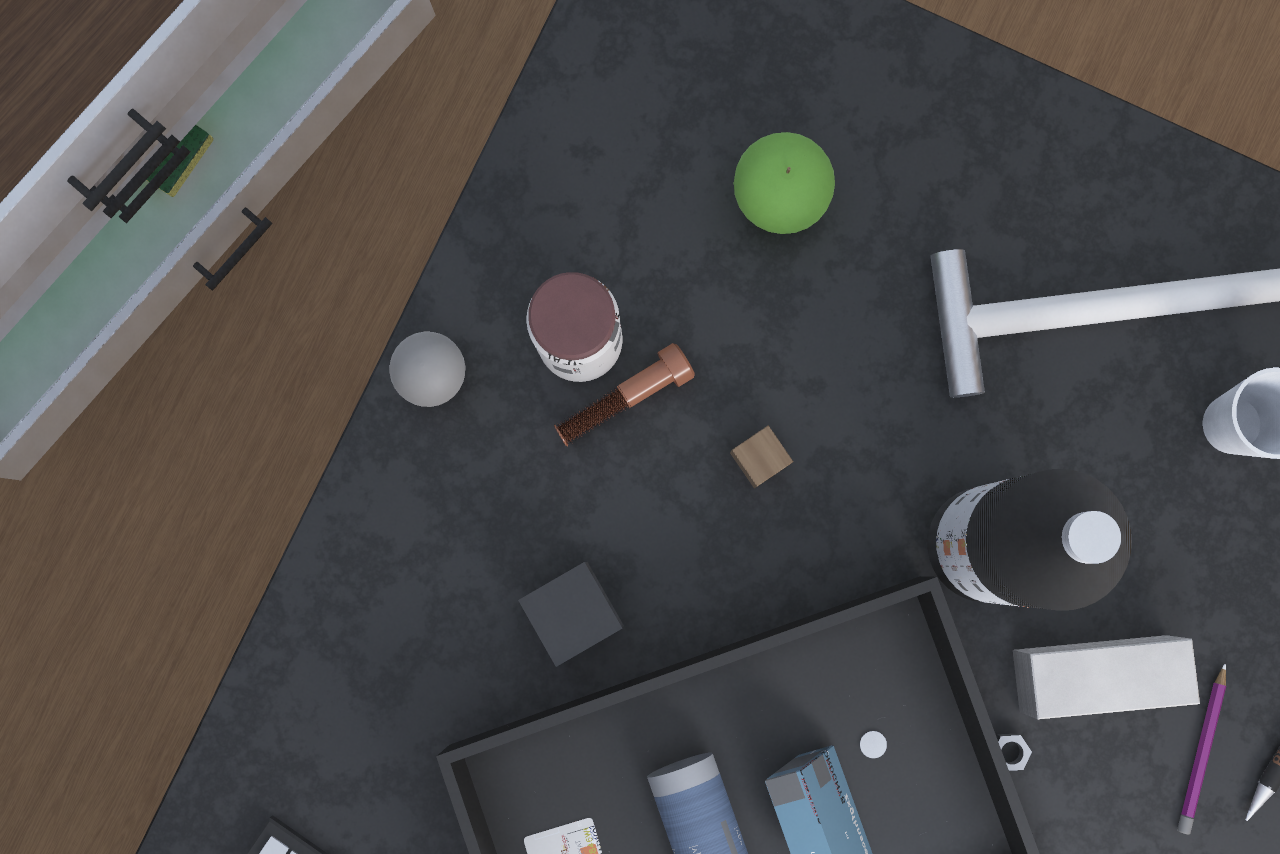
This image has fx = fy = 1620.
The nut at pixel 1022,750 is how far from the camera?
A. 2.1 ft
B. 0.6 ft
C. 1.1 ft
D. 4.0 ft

D.

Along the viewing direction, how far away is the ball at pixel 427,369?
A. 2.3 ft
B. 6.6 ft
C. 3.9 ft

C.

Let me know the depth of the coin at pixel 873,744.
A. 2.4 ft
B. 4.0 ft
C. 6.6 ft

B.

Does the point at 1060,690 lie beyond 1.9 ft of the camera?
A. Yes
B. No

A.

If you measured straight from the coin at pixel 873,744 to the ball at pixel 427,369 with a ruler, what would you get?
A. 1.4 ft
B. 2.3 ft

A.

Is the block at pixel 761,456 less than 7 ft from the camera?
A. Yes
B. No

A.

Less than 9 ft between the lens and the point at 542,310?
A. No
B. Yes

B.

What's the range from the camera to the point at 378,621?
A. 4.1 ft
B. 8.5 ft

A.

